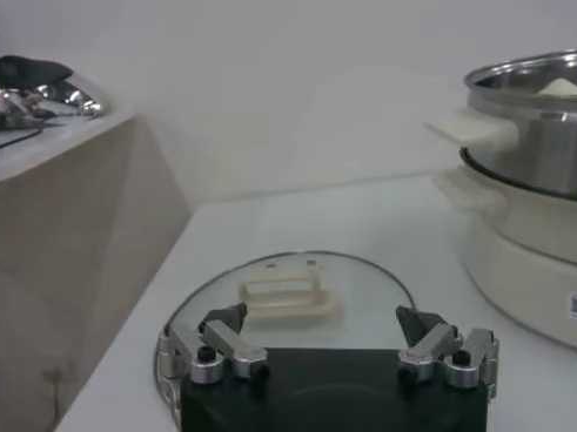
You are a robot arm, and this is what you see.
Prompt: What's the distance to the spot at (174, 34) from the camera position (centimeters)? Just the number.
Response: 65.4

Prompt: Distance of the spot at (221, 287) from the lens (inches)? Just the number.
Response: 19.6

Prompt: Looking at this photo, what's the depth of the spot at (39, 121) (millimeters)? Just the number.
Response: 641

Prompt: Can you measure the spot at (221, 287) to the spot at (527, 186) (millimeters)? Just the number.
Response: 359

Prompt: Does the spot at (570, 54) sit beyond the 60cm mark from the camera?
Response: No

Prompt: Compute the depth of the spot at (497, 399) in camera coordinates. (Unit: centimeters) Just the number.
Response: 29.8

